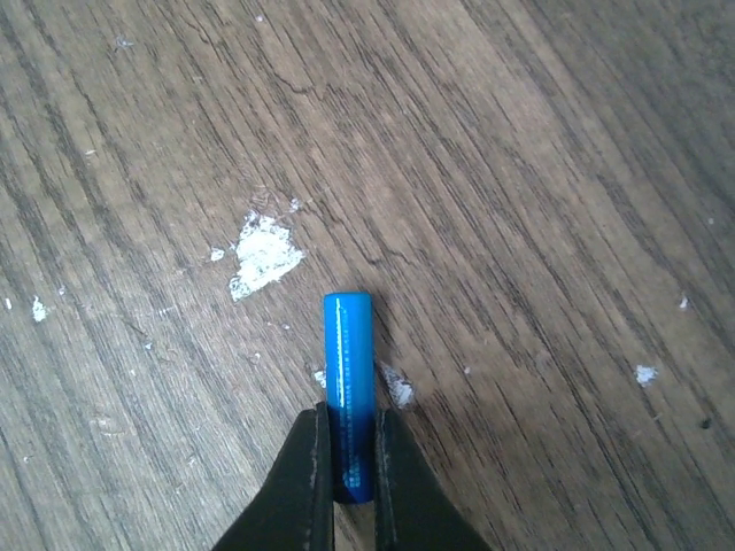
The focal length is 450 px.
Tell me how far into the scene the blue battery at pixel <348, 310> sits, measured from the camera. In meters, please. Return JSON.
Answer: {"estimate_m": 0.092}
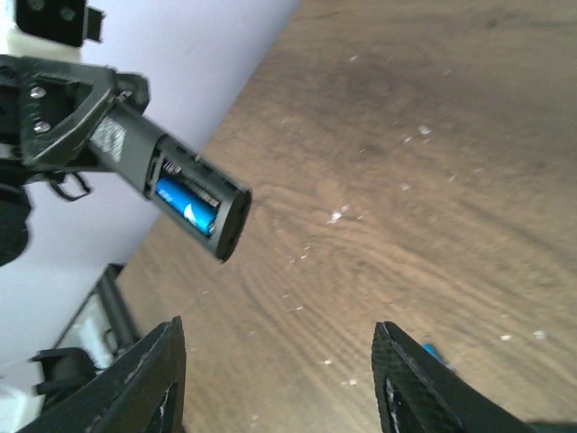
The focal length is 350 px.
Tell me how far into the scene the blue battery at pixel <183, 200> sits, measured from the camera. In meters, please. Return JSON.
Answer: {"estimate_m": 0.171}
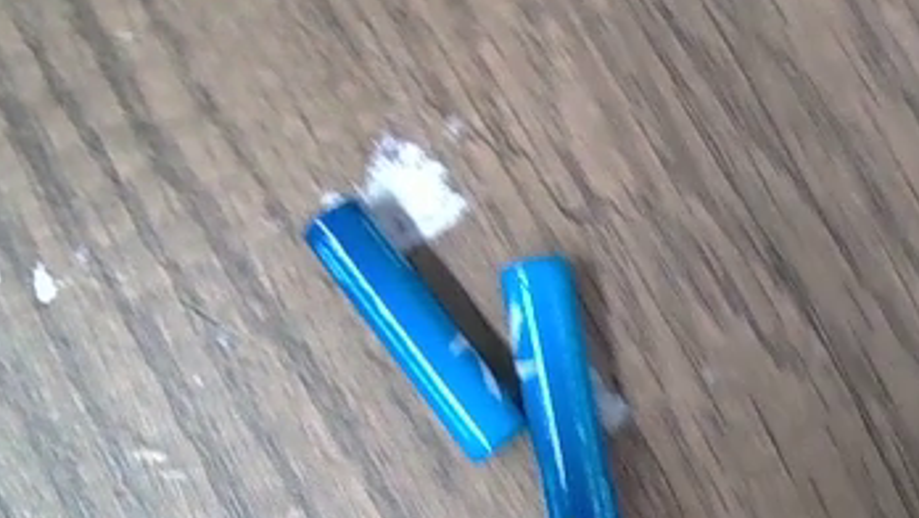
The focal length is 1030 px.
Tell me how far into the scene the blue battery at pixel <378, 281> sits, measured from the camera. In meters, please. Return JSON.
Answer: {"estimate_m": 0.149}
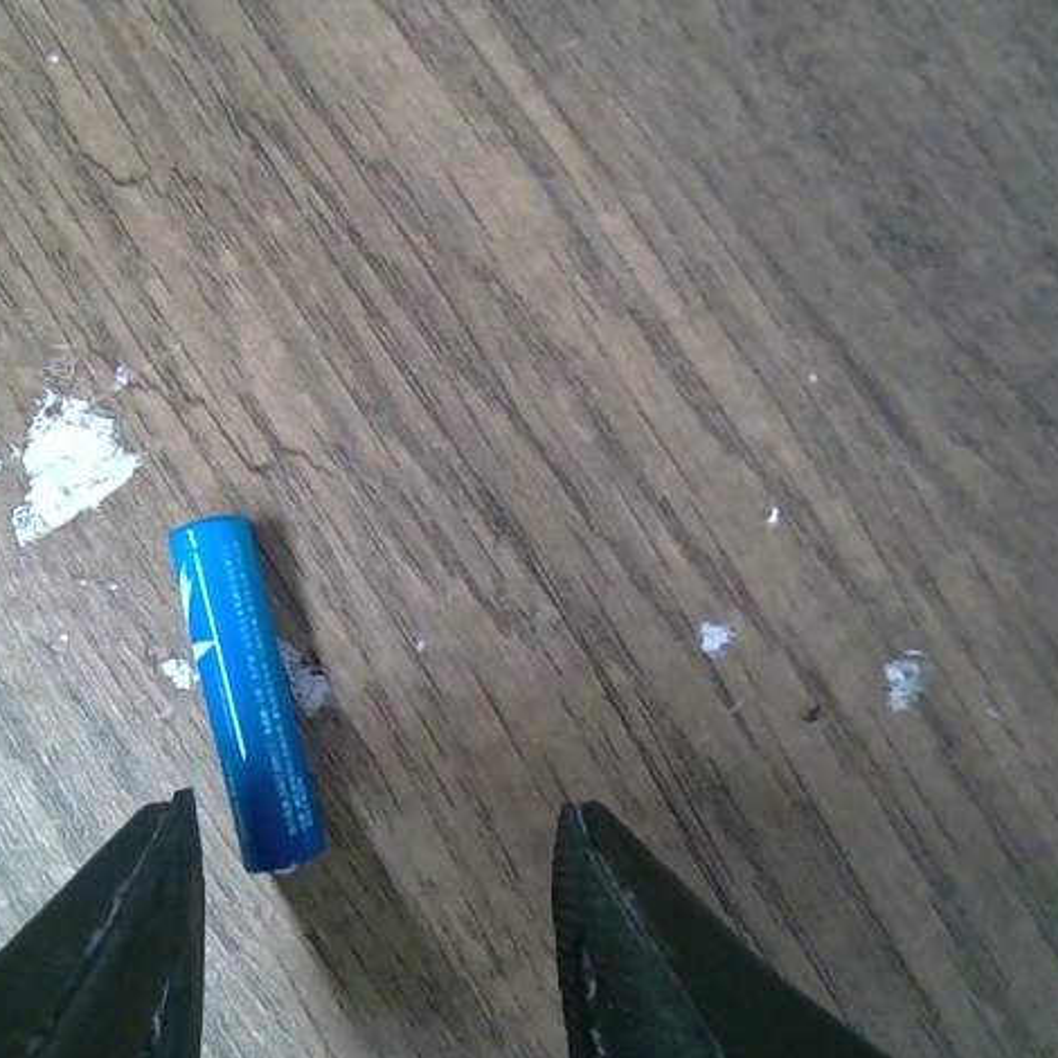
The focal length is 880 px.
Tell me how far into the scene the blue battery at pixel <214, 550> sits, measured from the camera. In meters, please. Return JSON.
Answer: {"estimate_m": 0.107}
